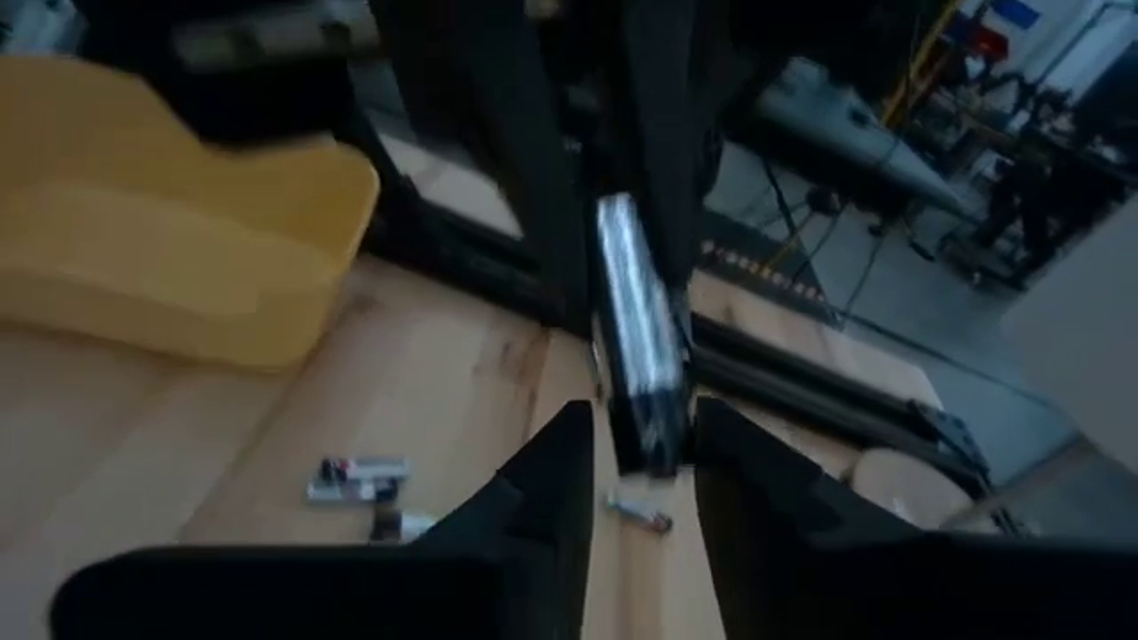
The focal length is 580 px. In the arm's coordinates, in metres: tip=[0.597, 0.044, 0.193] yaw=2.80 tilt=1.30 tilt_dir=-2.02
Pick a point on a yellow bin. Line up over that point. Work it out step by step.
Yellow bin: at (180, 242)
Where the gripper would land: (630, 420)
Offset right in the image ≈ -0.204 m
Offset up in the image ≈ 0.242 m
Image right, in the arm's axes = (cos(yaw), sin(yaw)) = (cos(2.80), sin(2.80)) = (-0.942, 0.335)
Image up, in the arm's axes = (-sin(yaw), cos(yaw)) = (-0.335, -0.942)
Move = offset right × image right + offset up × image up = -0.204 × (-0.942, 0.335) + 0.242 × (-0.335, -0.942) = (0.111, -0.296) m
Target = tip + move = (0.597, 0.044) + (0.111, -0.296) = (0.708, -0.252) m
Distance to move = √(0.111² + (-0.296)²) = 0.316 m
Already lined up (within 0.02 m)? 0.316 ≥ 0.02, so no
